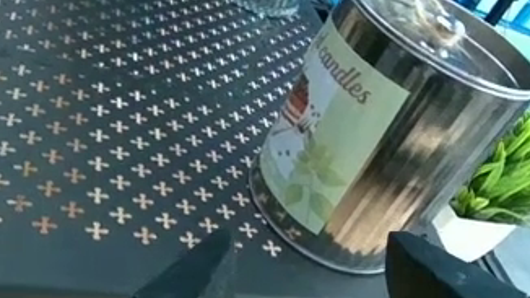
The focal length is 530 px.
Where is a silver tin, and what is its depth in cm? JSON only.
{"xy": [472, 85], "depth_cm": 15.5}
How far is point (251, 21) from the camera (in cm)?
34.6
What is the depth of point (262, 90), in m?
0.29
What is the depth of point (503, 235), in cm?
42.7
